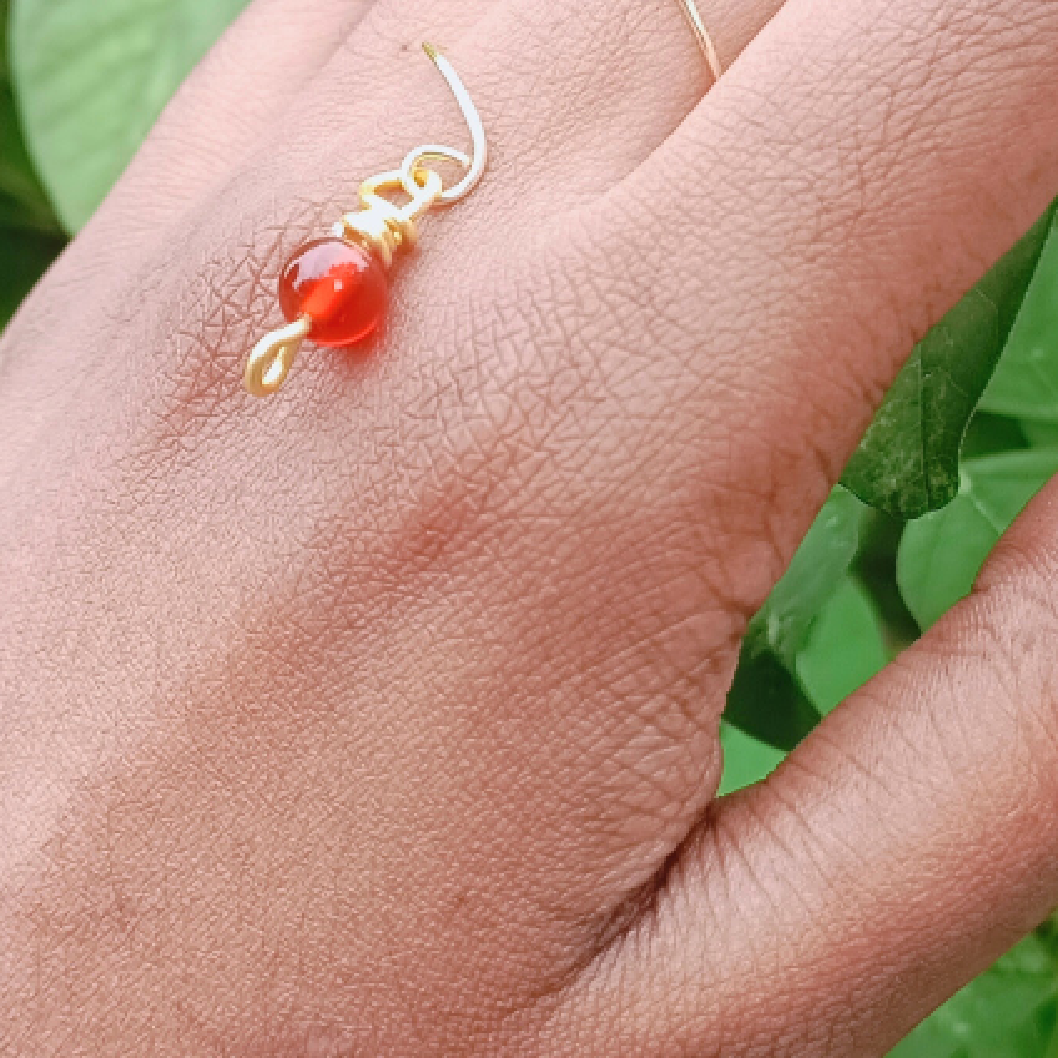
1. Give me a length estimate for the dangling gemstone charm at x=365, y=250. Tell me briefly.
It comes to about 0.024 m.
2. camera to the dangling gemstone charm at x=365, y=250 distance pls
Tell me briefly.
0.188 m from the camera.
